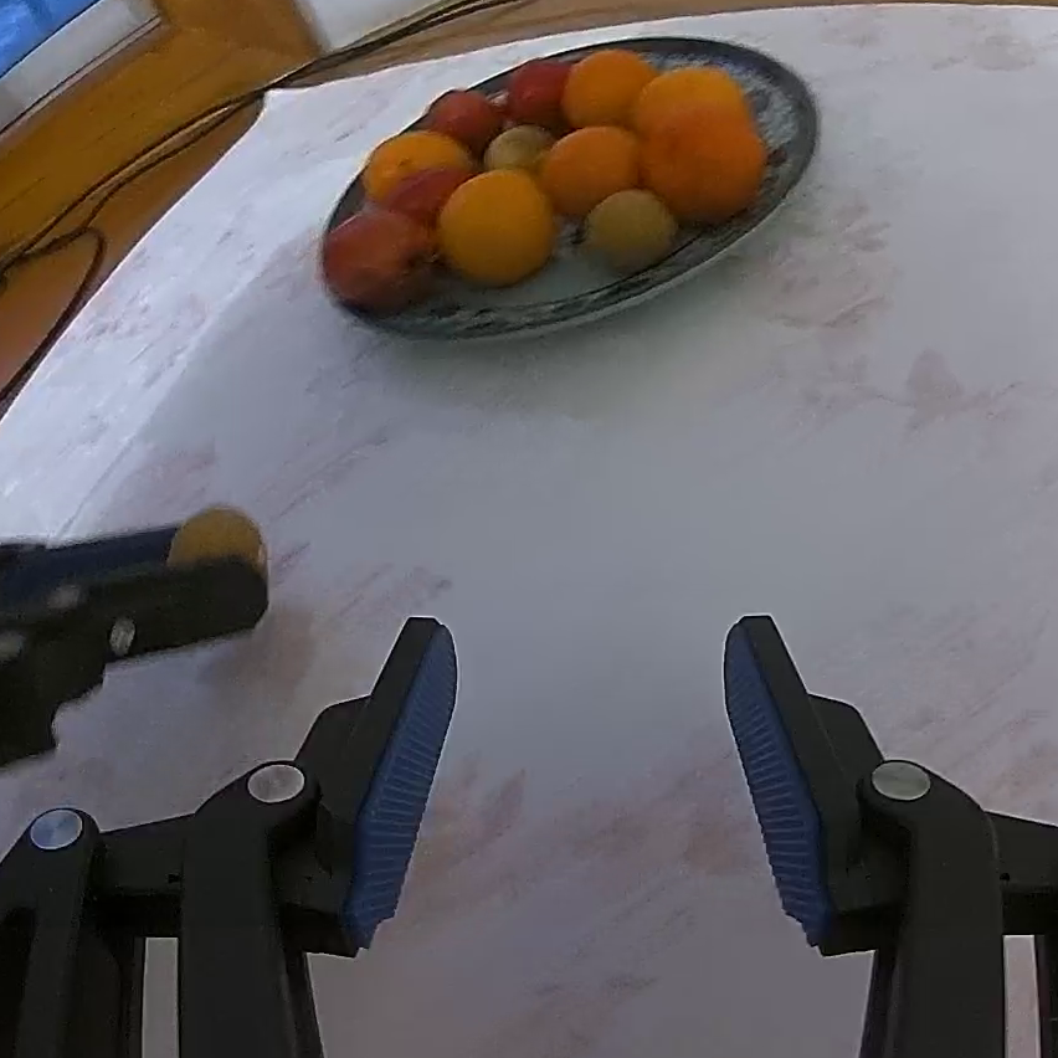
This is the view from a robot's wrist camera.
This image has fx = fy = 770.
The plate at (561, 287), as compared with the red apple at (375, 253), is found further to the right in the image.
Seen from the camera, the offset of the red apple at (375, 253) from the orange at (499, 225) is 1.4 in to the left, 0.3 in down and 0.1 in back.
